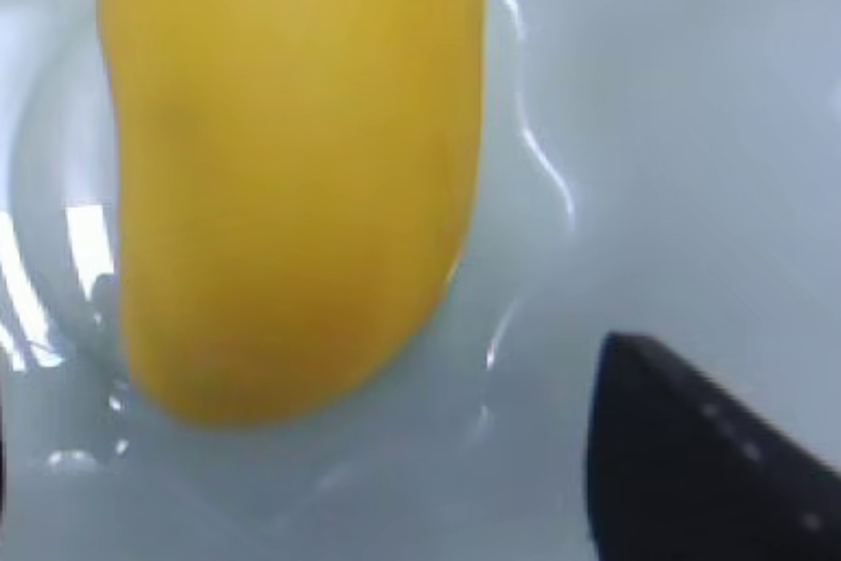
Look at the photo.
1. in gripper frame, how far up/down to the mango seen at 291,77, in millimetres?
Up: 27 millimetres.
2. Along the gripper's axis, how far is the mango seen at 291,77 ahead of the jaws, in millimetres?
Approximately 46 millimetres.
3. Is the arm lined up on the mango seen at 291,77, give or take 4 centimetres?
Yes.
